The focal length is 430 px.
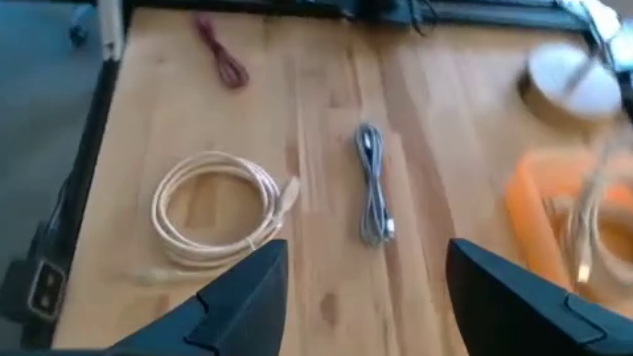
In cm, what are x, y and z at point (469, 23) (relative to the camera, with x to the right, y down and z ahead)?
(25.1, -25.3, 69.1)

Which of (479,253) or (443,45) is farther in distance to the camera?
(443,45)

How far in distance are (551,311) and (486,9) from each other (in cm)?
74.9

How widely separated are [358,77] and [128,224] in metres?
0.353

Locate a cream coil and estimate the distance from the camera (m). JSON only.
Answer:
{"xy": [213, 208], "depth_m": 0.473}

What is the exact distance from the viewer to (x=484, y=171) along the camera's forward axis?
54.0 cm

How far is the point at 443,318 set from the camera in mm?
434

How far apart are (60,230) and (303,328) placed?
0.863ft

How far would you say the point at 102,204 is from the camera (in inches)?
18.24

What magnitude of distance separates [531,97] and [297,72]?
33.4 cm

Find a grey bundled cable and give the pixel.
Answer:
[373, 188]

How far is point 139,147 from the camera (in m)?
0.506

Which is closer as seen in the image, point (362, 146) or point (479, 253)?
point (479, 253)

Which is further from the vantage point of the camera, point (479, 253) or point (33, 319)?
point (33, 319)

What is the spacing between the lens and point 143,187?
0.479 meters

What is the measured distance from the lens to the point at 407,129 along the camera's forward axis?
1.850 ft

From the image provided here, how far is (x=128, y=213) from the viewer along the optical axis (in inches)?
18.11

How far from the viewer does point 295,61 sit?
60.8 cm

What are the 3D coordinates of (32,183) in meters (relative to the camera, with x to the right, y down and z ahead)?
(-0.904, 0.017, 1.389)
